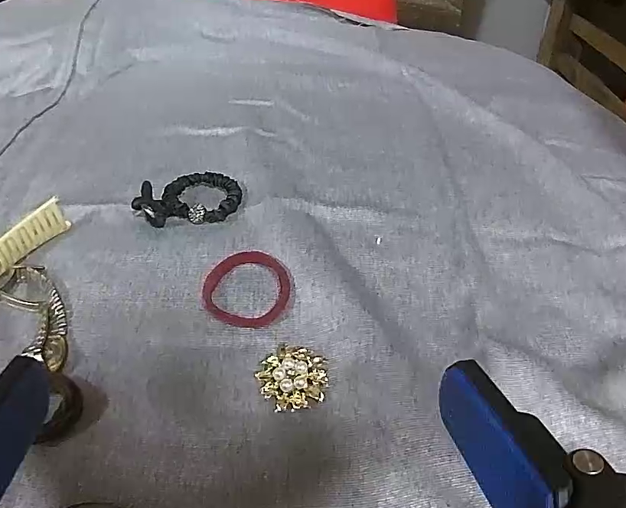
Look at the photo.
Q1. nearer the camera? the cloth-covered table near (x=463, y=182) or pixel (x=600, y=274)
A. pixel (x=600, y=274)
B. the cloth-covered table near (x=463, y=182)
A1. A

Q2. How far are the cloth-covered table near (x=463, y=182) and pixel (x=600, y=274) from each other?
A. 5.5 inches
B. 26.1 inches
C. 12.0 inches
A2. A

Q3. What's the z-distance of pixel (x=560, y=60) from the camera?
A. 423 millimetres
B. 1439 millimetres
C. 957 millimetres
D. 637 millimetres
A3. C

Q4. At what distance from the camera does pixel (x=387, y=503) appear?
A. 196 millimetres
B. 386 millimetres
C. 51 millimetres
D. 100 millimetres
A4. A

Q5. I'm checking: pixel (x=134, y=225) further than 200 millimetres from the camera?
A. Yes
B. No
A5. A

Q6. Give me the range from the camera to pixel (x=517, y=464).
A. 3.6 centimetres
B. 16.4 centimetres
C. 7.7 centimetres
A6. C

